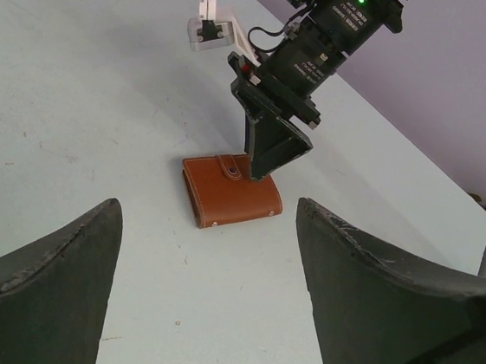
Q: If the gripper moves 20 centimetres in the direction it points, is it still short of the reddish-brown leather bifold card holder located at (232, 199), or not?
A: no
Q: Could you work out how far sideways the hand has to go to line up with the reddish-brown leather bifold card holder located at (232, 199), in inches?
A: 1 right
